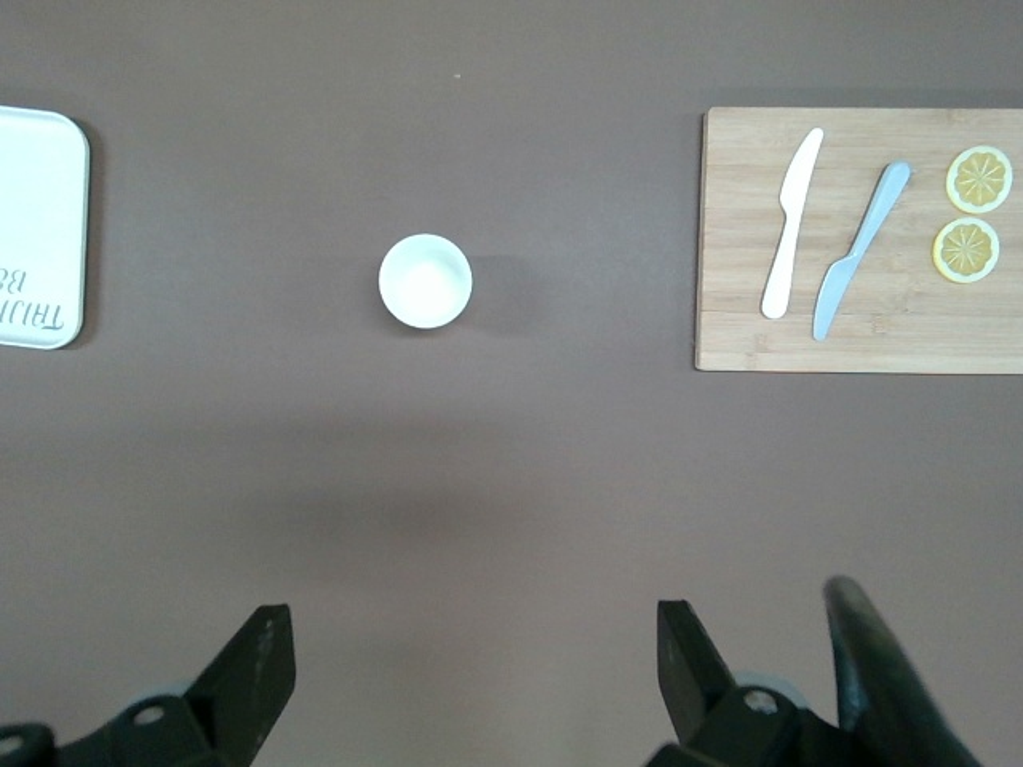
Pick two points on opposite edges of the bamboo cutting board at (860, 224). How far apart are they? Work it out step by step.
Actual span ~ 23.7 cm
Edge pixels: (859, 370), (861, 108)
Span in the image = sqrt((861 - 859)**2 + (370 - 108)**2) = 262 px
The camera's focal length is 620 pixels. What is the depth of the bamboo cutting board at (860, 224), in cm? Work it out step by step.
Depth = focal length * actual span / span in the image = 620 * 23.7 / 262 = 56.1 cm
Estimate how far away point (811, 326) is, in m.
0.57
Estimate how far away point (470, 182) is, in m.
0.58
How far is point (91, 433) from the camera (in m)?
0.60
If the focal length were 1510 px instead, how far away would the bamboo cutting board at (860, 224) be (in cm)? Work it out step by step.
Depth = focal length * actual span / span in the image = 1510 * 23.7 / 262 = 136.6 cm
